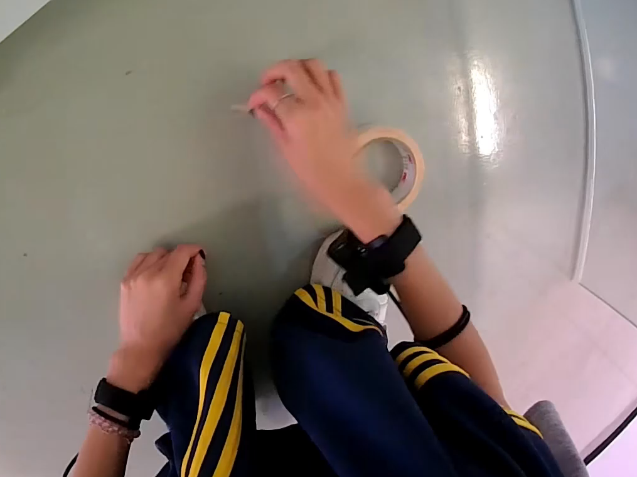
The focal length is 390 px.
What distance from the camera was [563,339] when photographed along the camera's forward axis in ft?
2.299

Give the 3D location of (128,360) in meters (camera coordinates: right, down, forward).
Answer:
(-0.171, 0.115, 0.310)

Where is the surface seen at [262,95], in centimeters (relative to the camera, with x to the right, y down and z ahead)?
(-4.6, -12.7, 32.4)

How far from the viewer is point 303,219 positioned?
1.376ft

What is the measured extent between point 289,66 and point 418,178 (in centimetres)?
19.6

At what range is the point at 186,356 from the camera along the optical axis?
316 mm

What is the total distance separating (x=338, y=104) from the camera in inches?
12.45

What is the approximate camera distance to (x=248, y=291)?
0.432 m

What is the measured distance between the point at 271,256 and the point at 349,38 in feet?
0.832

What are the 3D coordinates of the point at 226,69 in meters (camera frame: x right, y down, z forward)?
(-0.082, -0.162, 0.334)

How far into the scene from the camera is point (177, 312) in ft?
1.103

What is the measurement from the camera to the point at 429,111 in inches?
17.08

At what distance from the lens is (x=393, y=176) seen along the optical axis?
438mm

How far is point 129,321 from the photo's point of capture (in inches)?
12.79
